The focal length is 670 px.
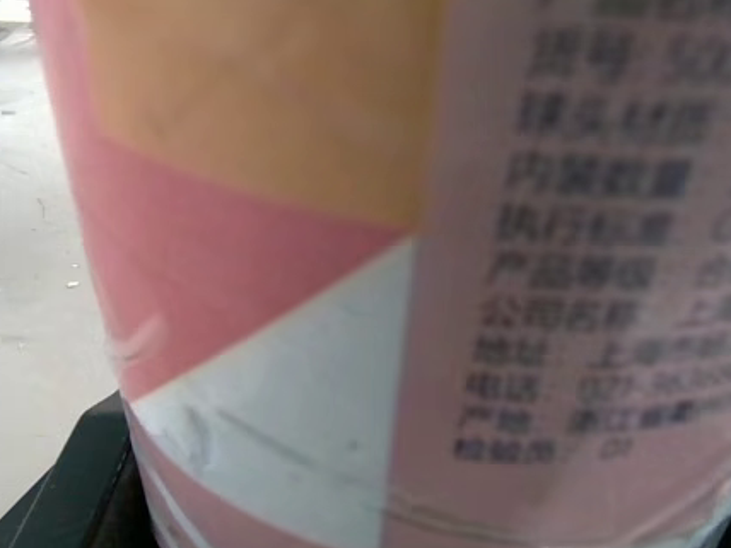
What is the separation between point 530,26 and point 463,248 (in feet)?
0.043

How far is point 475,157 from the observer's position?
4.0 cm

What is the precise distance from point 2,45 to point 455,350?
290 mm

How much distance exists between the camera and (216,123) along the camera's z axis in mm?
43

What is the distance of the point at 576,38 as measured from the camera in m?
0.037

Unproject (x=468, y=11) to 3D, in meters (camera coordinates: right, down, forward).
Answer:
(0.005, -0.014, 0.037)

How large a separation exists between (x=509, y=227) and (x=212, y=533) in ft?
0.114

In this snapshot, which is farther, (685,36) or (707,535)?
(707,535)

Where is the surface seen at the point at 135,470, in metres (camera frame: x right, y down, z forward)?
(-0.023, 0.020, 0.066)

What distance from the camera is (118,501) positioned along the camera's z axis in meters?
0.063

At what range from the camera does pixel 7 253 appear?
0.152m

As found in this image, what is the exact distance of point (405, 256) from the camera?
43 millimetres

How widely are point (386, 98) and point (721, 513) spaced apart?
4.7 cm

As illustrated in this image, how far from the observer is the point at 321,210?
0.140 feet

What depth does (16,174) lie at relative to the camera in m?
0.183

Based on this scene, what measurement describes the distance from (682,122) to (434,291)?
17mm

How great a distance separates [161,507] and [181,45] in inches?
1.56

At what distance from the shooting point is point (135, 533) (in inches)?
2.58

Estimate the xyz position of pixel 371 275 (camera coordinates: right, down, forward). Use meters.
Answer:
(0.000, 0.000, 0.044)
